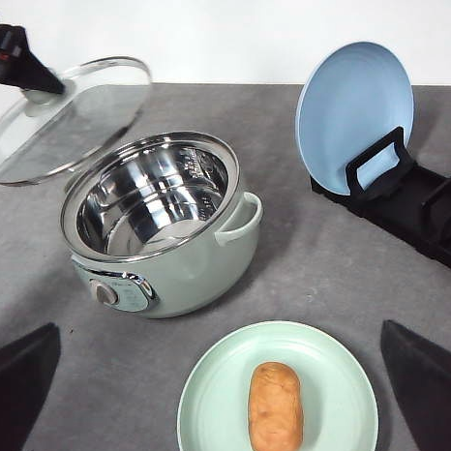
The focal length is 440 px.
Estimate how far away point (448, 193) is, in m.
0.579
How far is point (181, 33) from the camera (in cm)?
94.0
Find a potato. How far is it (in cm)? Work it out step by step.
Location: (275, 406)
Endpoints: (249, 410), (301, 410)
Span in the image = 301 - 249 = 52 px
True span ~ 4.9 cm
Depth = focal length * true span / span in the image = 440 * 4.9 / 52 = 41.5 cm
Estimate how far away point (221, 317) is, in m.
0.559
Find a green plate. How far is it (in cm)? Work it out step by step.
Location: (340, 406)
Endpoints: (182, 392), (373, 392)
Span in the image = 373 - 182 = 191 px
True span ~ 19.6 cm
Depth = focal length * true span / span in the image = 440 * 19.6 / 191 = 45.2 cm
